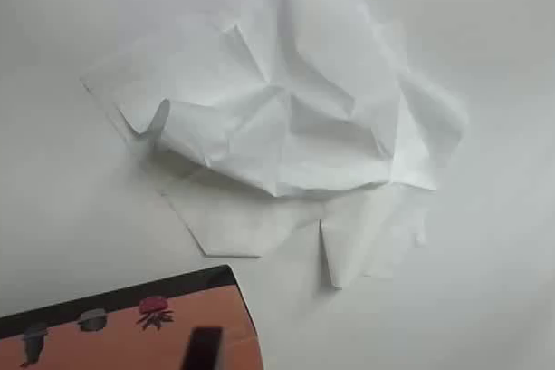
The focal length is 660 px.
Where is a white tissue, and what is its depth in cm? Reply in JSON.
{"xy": [271, 89], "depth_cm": 51.6}
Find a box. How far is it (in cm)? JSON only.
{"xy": [49, 361], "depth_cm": 50.4}
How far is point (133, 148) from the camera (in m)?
0.531
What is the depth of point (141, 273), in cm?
58.6
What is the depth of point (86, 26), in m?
0.478
